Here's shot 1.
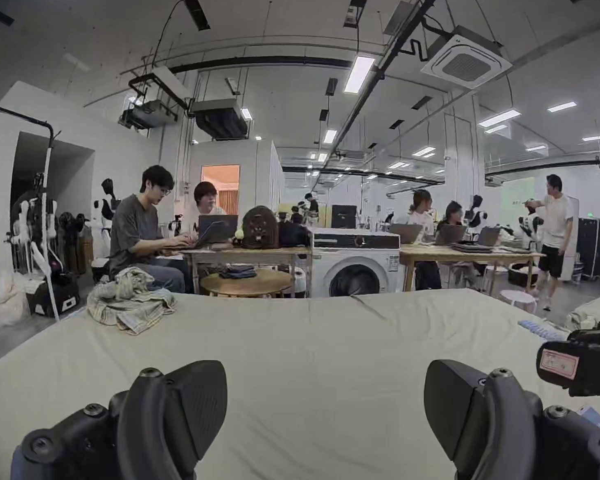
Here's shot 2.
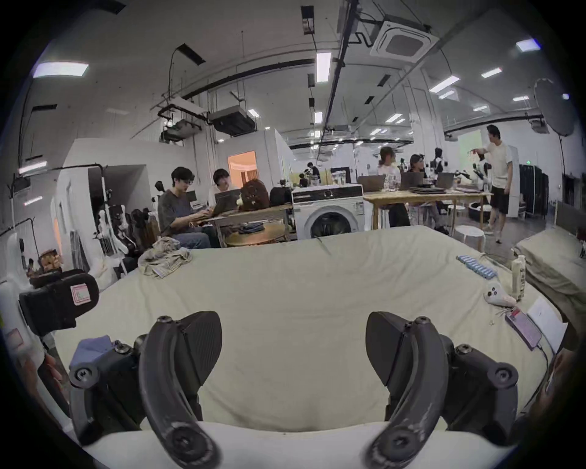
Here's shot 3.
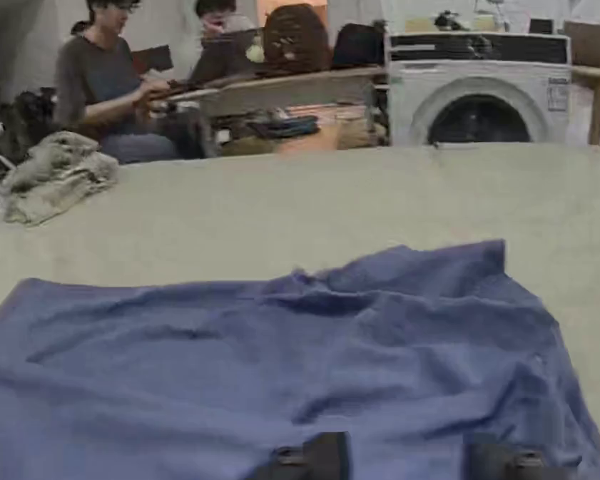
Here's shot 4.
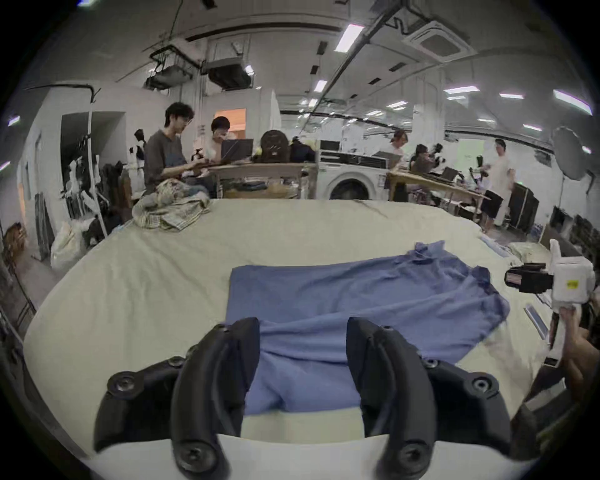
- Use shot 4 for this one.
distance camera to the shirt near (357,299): 0.31 meters.
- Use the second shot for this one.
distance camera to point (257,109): 6.19 meters.
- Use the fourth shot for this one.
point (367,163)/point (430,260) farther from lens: Point (367,163).
